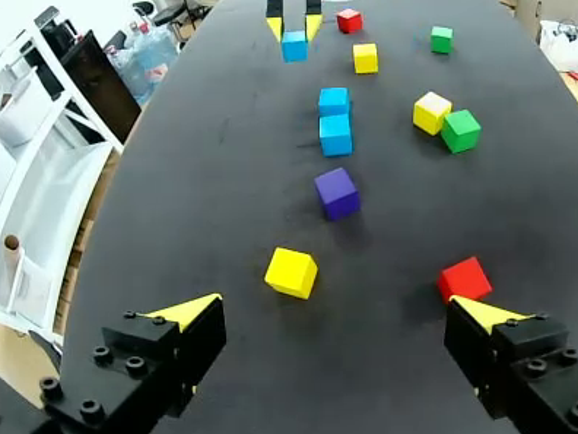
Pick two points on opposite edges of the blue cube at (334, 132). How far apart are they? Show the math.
True span ≈ 4.3 cm
Endpoints: (332, 115), (338, 156)
Apparent span = √((338 - 332)² + (156 - 115)²) = 41 px
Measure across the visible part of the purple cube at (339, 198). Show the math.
True span ≈ 4.2 cm
Endpoints: (329, 171), (346, 215)
Apparent span = √((346 - 329)² + (215 - 171)²) = 47 px
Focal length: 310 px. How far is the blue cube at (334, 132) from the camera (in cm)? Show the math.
Distance = focal length · true span / apparent span = 310 · 4.3 / 41 = 32.5 cm
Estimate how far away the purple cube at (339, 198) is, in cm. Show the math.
Distance = focal length · true span / apparent span = 310 · 4.2 / 47 = 27.7 cm
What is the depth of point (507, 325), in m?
0.072
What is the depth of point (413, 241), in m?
0.261
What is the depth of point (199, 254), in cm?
28.0
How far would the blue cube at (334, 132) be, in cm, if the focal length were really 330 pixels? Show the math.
Distance = focal length · true span / apparent span = 330 · 4.3 / 41 = 34.6 cm
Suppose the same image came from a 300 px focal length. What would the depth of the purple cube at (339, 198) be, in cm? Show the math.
Distance = focal length · true span / apparent span = 300 · 4.2 / 47 = 26.8 cm
